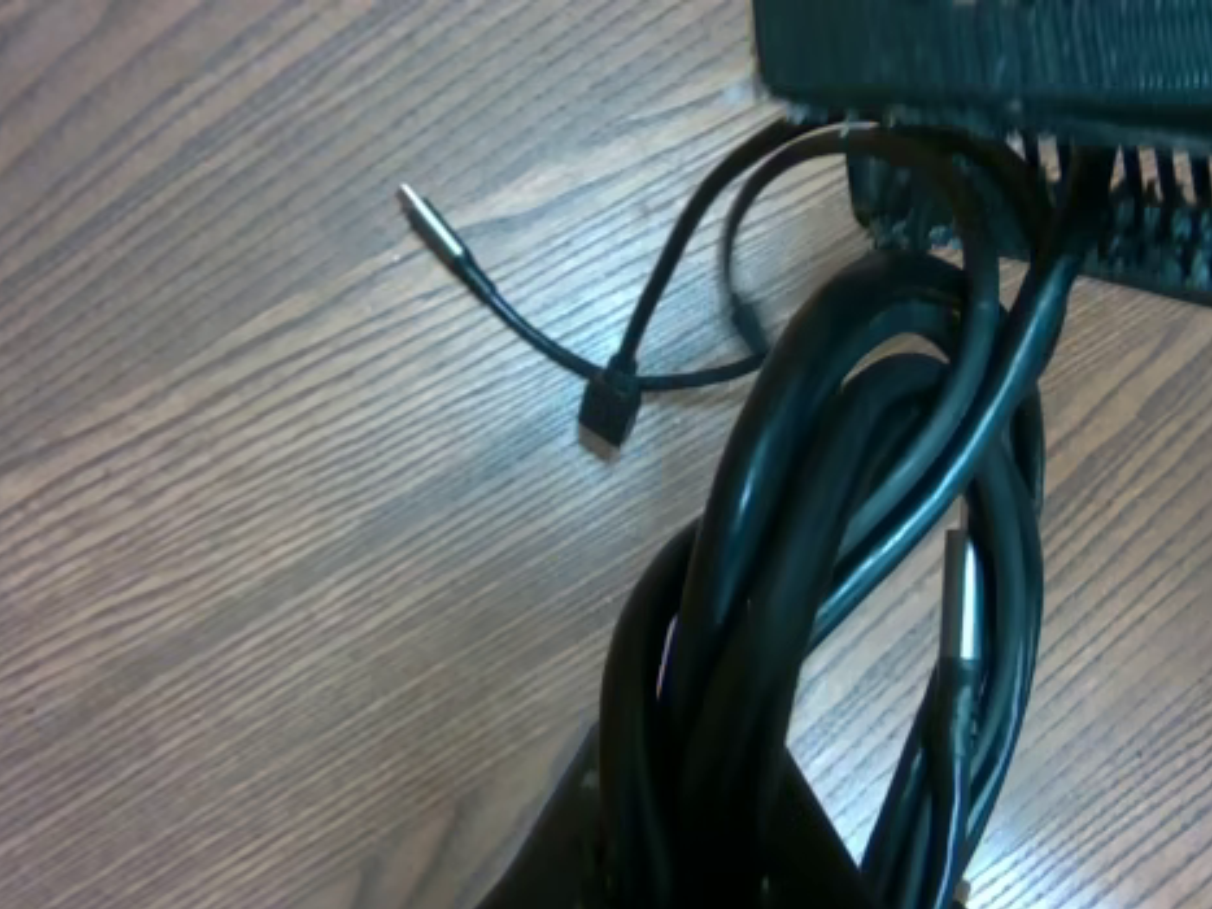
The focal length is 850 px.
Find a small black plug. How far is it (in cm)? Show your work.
Position in the image: (608, 411)
Opposite edges: (599, 436), (624, 362)
Size in the image = sqrt((624 - 599)^2 + (436 - 362)^2) = 78 px
Actual size ≈ 2.6 cm
Distance = focal length * actual size / size in the image = 850 * 2.6 / 78 = 28.3 cm
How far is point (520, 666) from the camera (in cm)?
27.0
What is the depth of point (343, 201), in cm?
27.3
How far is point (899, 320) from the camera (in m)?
0.10
